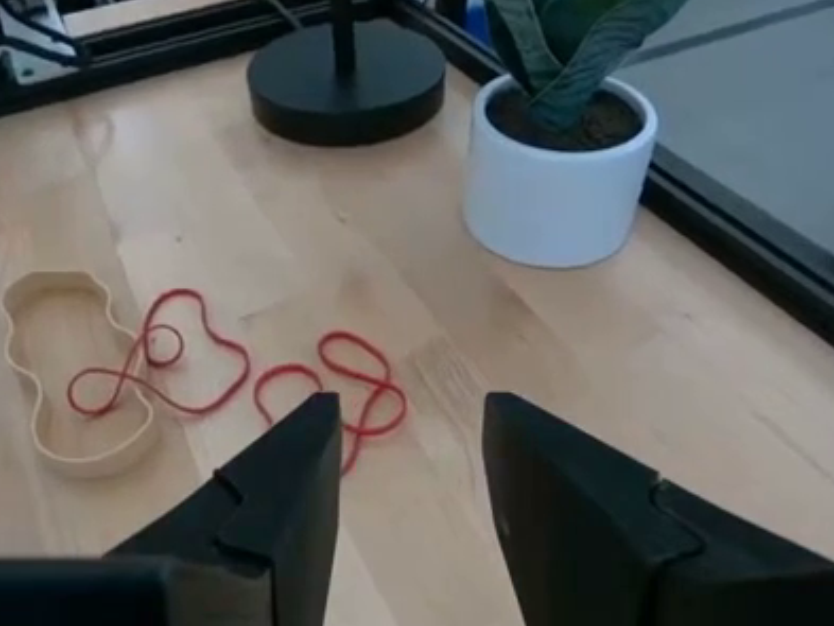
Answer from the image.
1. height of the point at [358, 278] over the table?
0.000 m
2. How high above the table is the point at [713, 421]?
0.000 m
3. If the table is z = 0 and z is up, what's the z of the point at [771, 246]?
0.018 m
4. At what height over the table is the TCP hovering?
0.176 m
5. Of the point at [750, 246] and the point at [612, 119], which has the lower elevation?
the point at [750, 246]
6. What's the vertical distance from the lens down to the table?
0.266 m
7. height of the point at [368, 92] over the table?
0.026 m
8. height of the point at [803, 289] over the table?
0.017 m
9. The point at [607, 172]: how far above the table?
0.062 m
